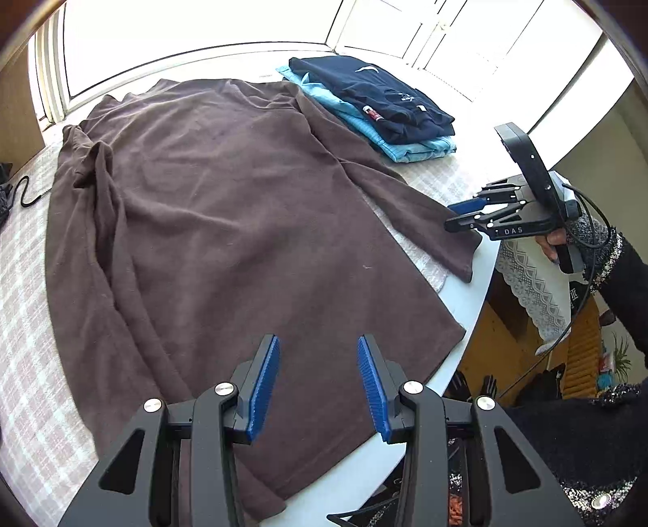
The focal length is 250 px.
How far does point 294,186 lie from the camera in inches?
9.51

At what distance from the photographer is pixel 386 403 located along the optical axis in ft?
0.23

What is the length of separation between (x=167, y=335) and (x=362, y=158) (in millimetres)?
280

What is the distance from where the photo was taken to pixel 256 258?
0.20 metres

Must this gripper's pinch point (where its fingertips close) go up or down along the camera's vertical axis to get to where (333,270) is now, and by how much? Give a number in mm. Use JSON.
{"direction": "up", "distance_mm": 38}

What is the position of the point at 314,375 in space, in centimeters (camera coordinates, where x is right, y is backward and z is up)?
(-0.4, -17.4, -7.4)

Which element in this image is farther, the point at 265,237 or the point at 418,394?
the point at 265,237

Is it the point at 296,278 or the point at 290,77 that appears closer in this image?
the point at 296,278

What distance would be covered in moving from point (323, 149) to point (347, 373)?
0.24m

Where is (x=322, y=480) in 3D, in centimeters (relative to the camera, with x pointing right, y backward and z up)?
(0.1, -14.1, -15.7)

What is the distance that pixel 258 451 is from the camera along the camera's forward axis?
0.445ft

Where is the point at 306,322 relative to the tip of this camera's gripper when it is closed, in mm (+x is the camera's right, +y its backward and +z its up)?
(-10, -58, -2)

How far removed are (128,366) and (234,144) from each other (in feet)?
0.81

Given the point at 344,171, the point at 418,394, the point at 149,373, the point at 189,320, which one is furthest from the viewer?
the point at 344,171

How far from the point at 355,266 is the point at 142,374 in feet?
0.63

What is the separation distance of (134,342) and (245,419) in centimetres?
11.7

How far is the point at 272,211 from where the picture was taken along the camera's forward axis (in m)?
0.22

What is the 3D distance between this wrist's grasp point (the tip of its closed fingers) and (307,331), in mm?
57

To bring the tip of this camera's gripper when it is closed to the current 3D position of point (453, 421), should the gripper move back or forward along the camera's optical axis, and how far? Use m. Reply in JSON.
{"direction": "back", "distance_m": 0.070}

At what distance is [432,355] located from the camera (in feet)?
0.70

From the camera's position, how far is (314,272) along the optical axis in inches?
8.19

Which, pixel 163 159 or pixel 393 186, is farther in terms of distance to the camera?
pixel 393 186

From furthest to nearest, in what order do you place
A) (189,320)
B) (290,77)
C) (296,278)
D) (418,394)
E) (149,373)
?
1. (290,77)
2. (296,278)
3. (189,320)
4. (149,373)
5. (418,394)

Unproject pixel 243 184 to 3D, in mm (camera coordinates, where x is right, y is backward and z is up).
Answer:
(-76, -225, 88)

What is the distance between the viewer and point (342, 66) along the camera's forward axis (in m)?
0.34

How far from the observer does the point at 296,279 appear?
20.1 cm

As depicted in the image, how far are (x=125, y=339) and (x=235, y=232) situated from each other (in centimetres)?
12.4
